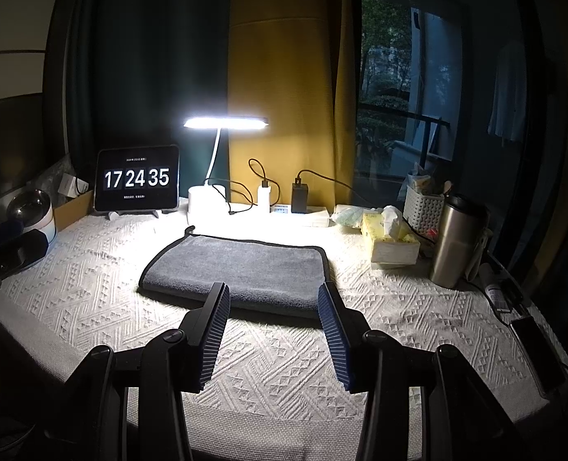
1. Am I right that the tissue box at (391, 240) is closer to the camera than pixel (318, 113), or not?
Yes
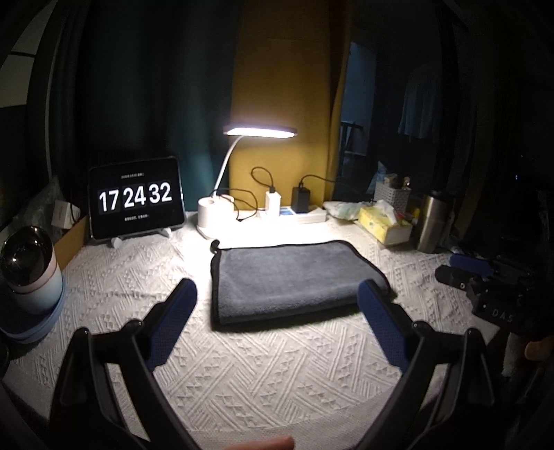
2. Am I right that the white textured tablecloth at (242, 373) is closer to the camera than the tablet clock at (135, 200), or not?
Yes
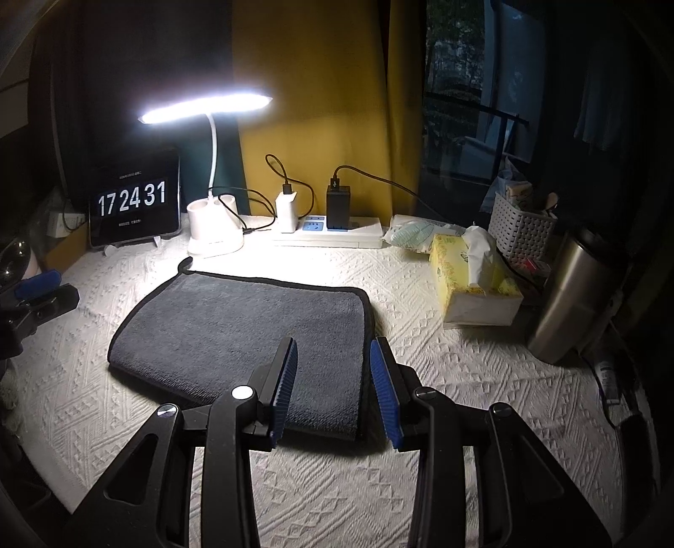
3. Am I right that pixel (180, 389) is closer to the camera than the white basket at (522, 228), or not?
Yes
